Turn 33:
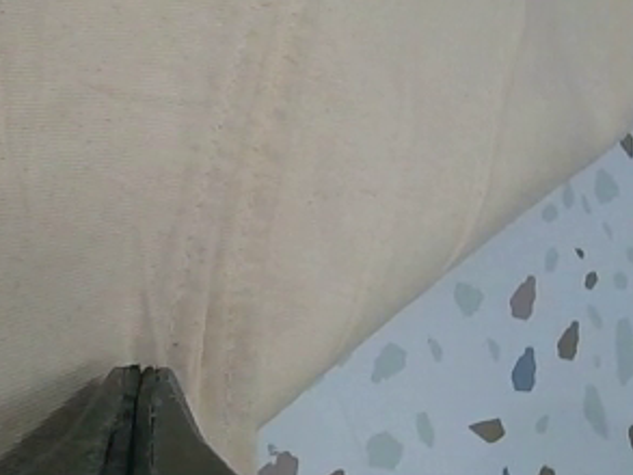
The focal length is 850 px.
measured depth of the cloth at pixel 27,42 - 160 millimetres
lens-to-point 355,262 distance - 199 millimetres
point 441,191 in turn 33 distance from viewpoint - 220 millimetres
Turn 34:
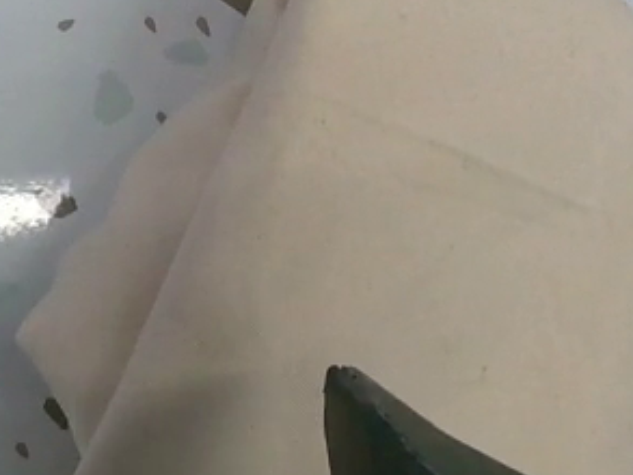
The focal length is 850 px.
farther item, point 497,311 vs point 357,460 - point 497,311
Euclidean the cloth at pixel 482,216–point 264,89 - 69 millimetres
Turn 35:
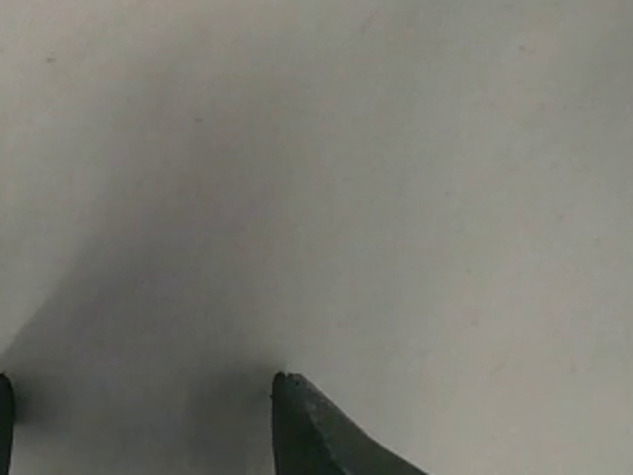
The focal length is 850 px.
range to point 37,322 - 161 millimetres
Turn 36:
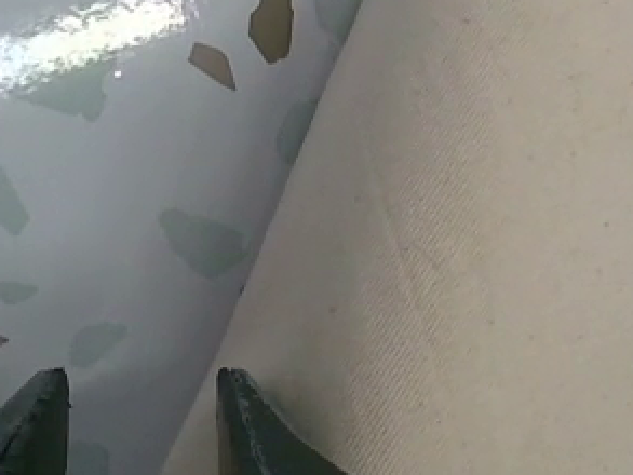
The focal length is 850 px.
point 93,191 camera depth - 177 millimetres
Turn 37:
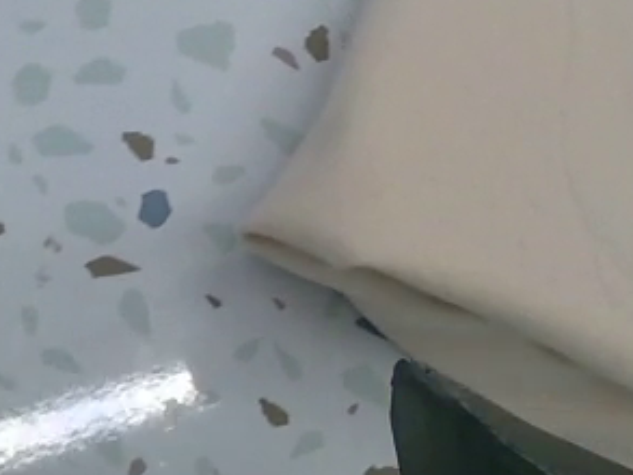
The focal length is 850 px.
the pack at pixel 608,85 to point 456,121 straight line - 78 millimetres
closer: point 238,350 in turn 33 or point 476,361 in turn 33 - point 238,350 in turn 33
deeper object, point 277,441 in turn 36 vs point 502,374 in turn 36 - point 502,374 in turn 36
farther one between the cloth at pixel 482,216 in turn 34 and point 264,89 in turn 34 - the cloth at pixel 482,216 in turn 34
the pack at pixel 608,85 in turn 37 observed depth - 328 millimetres
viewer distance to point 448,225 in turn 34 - 215 millimetres
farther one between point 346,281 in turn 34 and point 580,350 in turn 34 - point 580,350 in turn 34
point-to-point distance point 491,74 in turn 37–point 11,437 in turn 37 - 201 millimetres
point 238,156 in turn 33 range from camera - 184 millimetres
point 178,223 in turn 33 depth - 175 millimetres
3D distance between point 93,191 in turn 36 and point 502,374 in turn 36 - 90 millimetres
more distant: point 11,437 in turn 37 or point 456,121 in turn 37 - point 456,121 in turn 37
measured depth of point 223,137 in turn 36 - 193 millimetres
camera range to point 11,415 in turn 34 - 225 millimetres
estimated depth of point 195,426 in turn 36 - 157 millimetres
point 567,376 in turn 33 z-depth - 333 millimetres
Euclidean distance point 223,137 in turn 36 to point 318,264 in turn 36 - 56 millimetres
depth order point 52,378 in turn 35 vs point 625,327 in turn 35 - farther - point 625,327 in turn 35
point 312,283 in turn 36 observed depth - 149 millimetres
